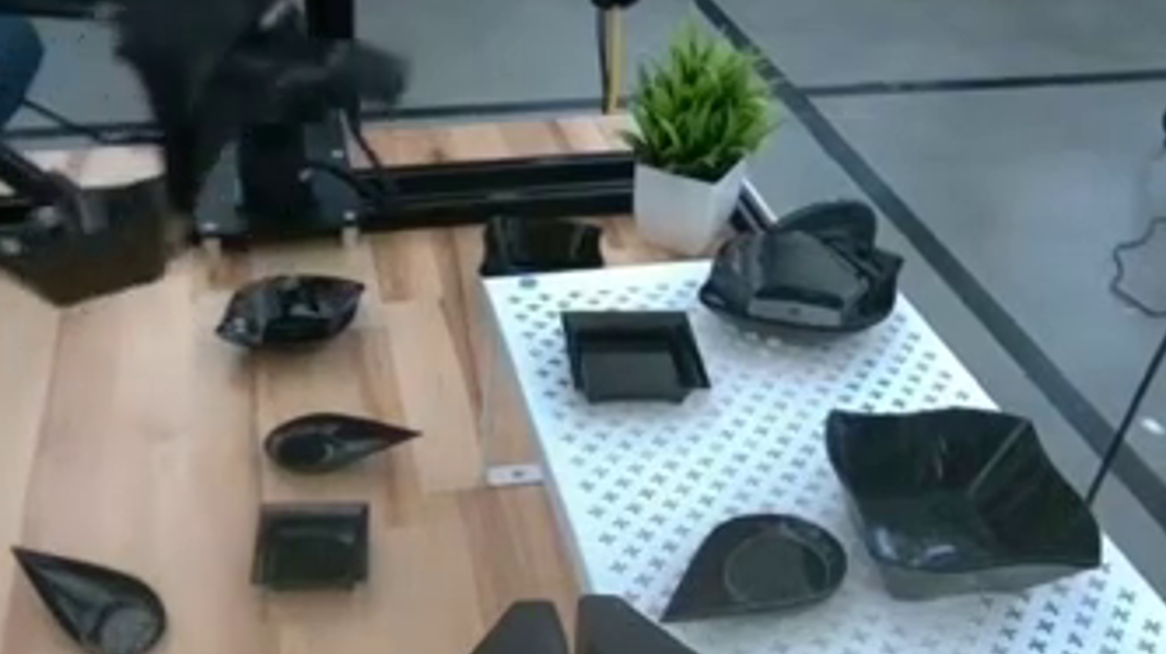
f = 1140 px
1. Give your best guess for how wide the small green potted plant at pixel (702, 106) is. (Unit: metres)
0.090 metres
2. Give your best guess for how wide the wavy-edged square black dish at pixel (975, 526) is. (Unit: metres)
0.083 metres
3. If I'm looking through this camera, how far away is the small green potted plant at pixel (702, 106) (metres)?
0.810 metres
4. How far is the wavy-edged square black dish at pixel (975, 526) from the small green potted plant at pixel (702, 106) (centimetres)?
46.8 centimetres
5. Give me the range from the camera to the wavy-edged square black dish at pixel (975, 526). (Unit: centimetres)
43.2 centimetres
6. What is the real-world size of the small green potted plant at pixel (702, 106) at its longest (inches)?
5.7 inches
